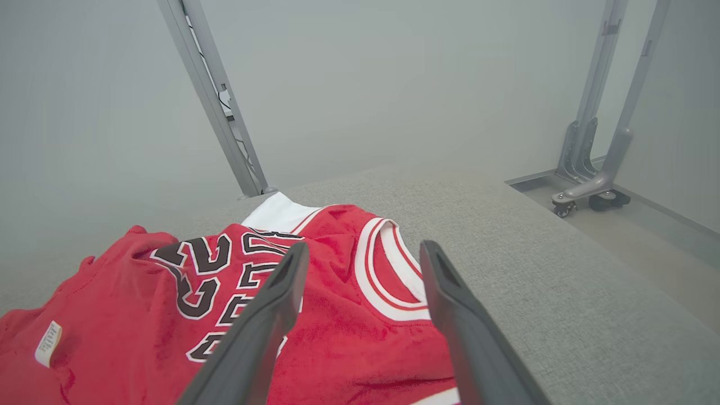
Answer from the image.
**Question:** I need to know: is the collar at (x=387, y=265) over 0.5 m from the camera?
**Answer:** no

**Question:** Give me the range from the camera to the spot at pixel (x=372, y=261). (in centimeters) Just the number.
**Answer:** 25.3

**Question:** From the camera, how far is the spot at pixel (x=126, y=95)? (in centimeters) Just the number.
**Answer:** 54.5

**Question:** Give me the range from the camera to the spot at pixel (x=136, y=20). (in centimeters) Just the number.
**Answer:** 49.3

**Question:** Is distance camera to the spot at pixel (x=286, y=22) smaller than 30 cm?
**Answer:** no

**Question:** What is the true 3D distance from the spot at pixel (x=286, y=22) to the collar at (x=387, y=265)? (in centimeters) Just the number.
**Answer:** 55.5

